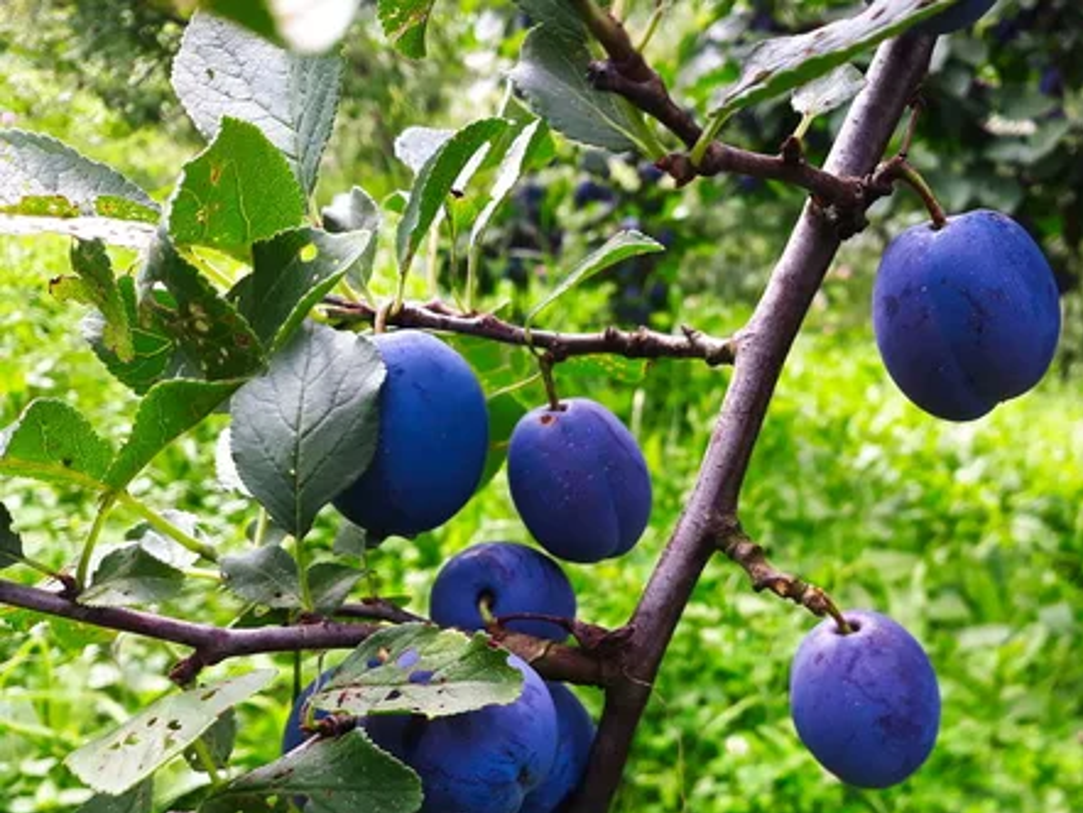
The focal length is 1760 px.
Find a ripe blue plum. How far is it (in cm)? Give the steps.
Location: (966, 314)
Edges: (959, 419), (971, 211)
Apparent span = sqrt((971 - 959)^2 + (419 - 211)^2) = 208 px
Physical span: about 4.6 cm
Distance = focal length * physical span / apparent span = 1760 * 4.6 / 208 = 38.9 cm
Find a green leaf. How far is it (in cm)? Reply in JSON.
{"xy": [317, 801], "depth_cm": 32.1}
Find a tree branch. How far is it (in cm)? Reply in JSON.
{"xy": [733, 439], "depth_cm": 36.3}
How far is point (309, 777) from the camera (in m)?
0.319
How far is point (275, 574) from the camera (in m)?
0.350
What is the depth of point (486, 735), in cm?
33.5
